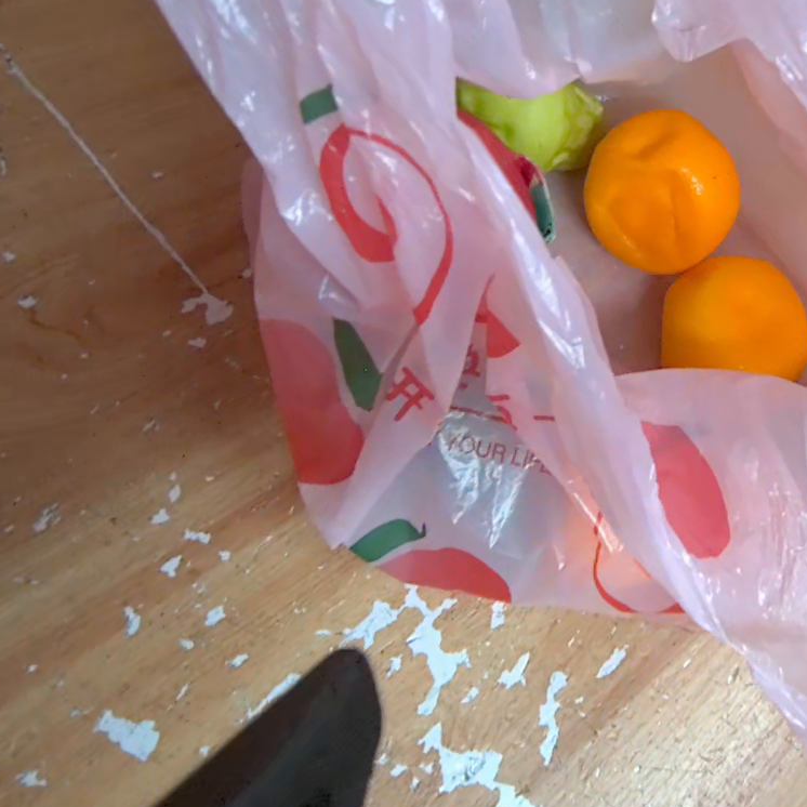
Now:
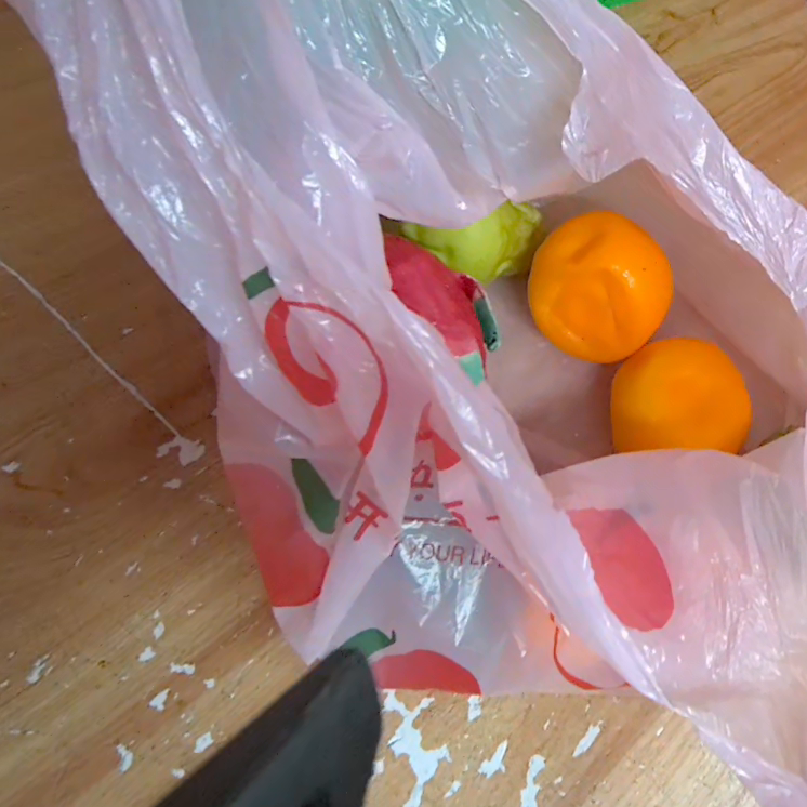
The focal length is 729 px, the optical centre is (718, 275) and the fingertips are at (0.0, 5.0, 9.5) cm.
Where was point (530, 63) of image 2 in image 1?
out of view
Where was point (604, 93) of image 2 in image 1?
out of view
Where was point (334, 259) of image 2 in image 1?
[412, 79]
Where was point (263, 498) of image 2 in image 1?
[298, 361]
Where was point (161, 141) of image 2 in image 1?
out of view
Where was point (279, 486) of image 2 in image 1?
[318, 350]
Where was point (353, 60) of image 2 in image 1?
out of view
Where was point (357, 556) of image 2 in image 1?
[395, 438]
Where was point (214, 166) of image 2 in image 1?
out of view
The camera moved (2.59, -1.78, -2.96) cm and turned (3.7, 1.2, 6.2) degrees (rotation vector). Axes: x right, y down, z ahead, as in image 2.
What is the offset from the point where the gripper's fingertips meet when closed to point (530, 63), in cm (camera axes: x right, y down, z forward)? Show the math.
In image 1: out of view, so can't triangulate
Depth by eye ≈ 29.7 cm
Right of the camera ≈ -7.7 cm
Down from the camera ≈ -8.1 cm
Offset = (right, down, depth) - fingertips = (-7.7, -8.1, 29.7) - (0.0, 5.0, 9.5) = (-7.7, -13.1, 20.2) cm
If I closed now, would that point be between the fingertips? no
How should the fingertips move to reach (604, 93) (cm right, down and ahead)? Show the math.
In image 1: out of view, so can't triangulate
Depth by eye ≈ 29.1 cm
Right of the camera ≈ -4.6 cm
Down from the camera ≈ -6.8 cm
Offset = (right, down, depth) - fingertips = (-4.6, -6.8, 29.1) - (0.0, 5.0, 9.5) = (-4.6, -11.8, 19.6) cm
If I closed now, would that point be between the fingertips? no
